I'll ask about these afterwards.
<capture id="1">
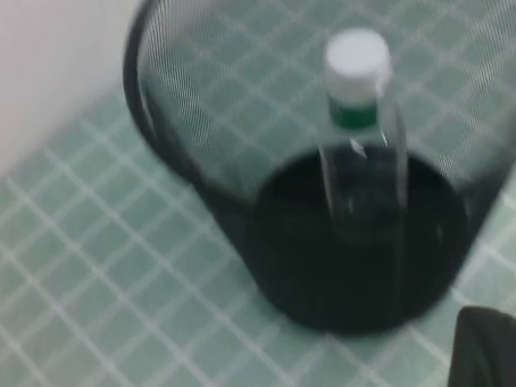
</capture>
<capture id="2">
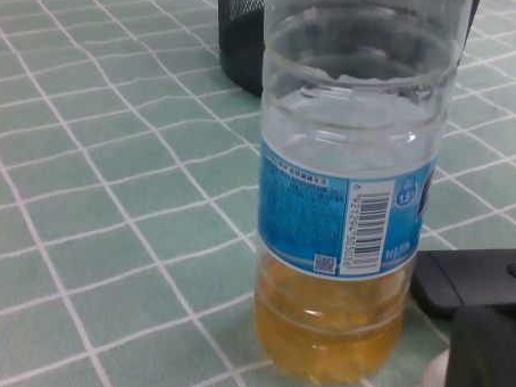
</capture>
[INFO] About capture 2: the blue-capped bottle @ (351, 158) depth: 0.218 m
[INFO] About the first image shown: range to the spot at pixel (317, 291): 0.479 m
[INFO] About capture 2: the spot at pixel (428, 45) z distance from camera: 0.207 m
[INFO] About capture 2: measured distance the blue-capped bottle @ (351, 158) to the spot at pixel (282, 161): 0.024 m
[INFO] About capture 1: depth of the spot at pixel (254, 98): 0.683 m
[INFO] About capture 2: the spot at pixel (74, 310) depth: 0.309 m
